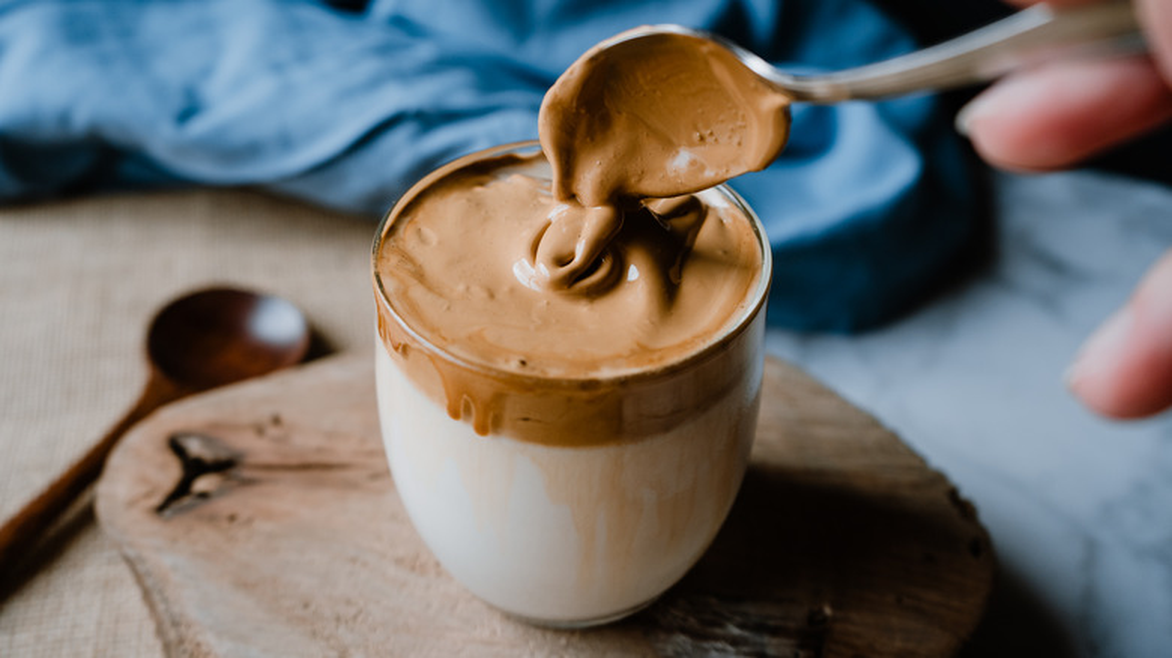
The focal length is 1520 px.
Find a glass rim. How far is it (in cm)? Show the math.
Pixel: (543, 377)
Edge pixels: (371, 260), (759, 308)
Apparent size = sqrt((759 - 371)^2 + (308 - 260)^2) = 391 px
Physical size ≈ 8.1 cm
Depth = focal length * physical size / apparent size = 1520 * 8.1 / 391 = 31.5 cm
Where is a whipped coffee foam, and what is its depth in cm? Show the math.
Pixel: (571, 323)
Edge pixels: (382, 287), (743, 323)
Apparent size = sqrt((743 - 382)^2 + (323 - 287)^2) = 363 px
Physical size ≈ 7.6 cm
Depth = focal length * physical size / apparent size = 1520 * 7.6 / 363 = 31.8 cm
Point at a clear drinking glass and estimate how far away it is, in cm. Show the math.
Pixel: (571, 490)
Edge pixels: (391, 463), (747, 454)
Apparent size = sqrt((747 - 391)^2 + (463 - 454)^2) = 356 px
Physical size ≈ 7.6 cm
Depth = focal length * physical size / apparent size = 1520 * 7.6 / 356 = 32.4 cm
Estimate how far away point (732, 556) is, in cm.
38.0
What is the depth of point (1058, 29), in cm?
25.3
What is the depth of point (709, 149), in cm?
32.0
